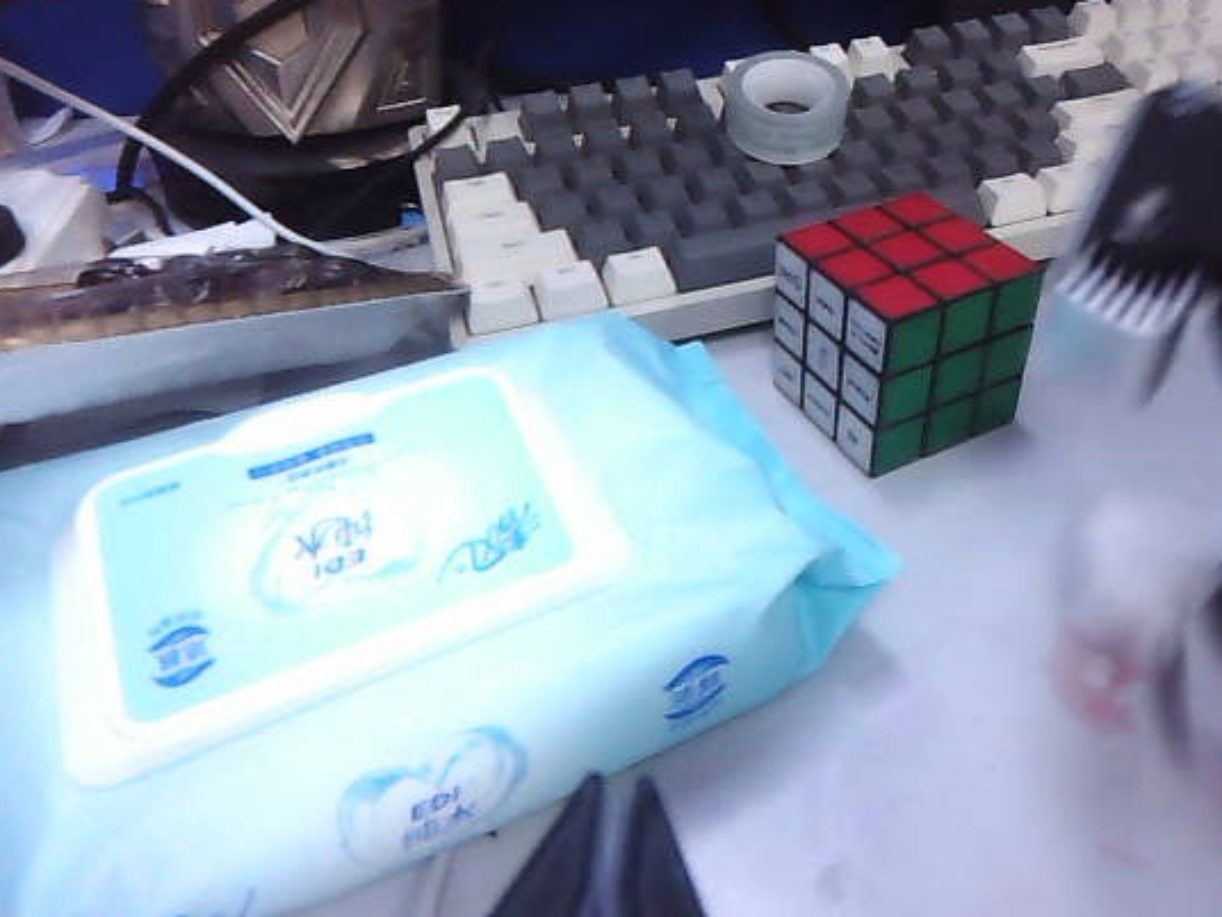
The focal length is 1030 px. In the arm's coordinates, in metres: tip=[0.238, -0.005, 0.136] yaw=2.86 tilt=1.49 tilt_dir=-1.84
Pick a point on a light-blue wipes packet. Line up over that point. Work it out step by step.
Light-blue wipes packet: pixel (359, 596)
Spot straight below the gripper: below the picture
Offset right in the picture ≈ -0.068 m
Offset up in the picture ≈ 0.088 m
Picture right, in the arm's axes = (cos(yaw), sin(yaw)) = (cos(2.86), sin(2.86)) = (-0.961, 0.278)
Picture up, in the arm's axes = (-sin(yaw), cos(yaw)) = (-0.278, -0.961)
Move = offset right × picture right + offset up × picture up = -0.068 × (-0.961, 0.278) + 0.088 × (-0.278, -0.961) = (0.041, -0.103) m
Target = tip + move = (0.238, -0.005) + (0.041, -0.103) = (0.279, -0.108) m
Distance to move = √(0.041² + (-0.103)²) = 0.111 m
Lined up to begin with (within 0.02 m)? 0.111 ≥ 0.02, so no
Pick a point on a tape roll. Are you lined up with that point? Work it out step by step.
Tape roll: pixel (792, 101)
Spot straight below the gripper: below the picture
Offset right in the picture ≈ 0.030 m
Offset up in the picture ≈ 0.344 m
Picture right, in the arm's axes = (cos(yaw), sin(yaw)) = (cos(2.86), sin(2.86)) = (-0.961, 0.278)
Picture up, in the arm's axes = (-sin(yaw), cos(yaw)) = (-0.278, -0.961)
Move = offset right × picture right + offset up × picture up = 0.030 × (-0.961, 0.278) + 0.344 × (-0.278, -0.961) = (-0.124, -0.322) m
Target = tip + move = (0.238, -0.005) + (-0.124, -0.322) = (0.114, -0.327) m
Distance to move = √((-0.124)² + (-0.322)²) = 0.345 m
Lined up (within 0.02 m)? 0.345 ≥ 0.02, so no
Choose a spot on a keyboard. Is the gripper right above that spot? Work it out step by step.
Keyboard: pixel (723, 188)
Spot straight below the gripper: below the picture
Offset right in the picture ≈ 0.002 m
Offset up in the picture ≈ 0.294 m
Picture right, in the arm's axes = (cos(yaw), sin(yaw)) = (cos(2.86), sin(2.86)) = (-0.961, 0.278)
Picture up, in the arm's axes = (-sin(yaw), cos(yaw)) = (-0.278, -0.961)
Move = offset right × picture right + offset up × picture up = 0.002 × (-0.961, 0.278) + 0.294 × (-0.278, -0.961) = (-0.084, -0.282) m
Target = tip + move = (0.238, -0.005) + (-0.084, -0.282) = (0.154, -0.287) m
Distance to move = √((-0.084)² + (-0.282)²) = 0.294 m
Lined up (within 0.02 m)? 0.294 ≥ 0.02, so no
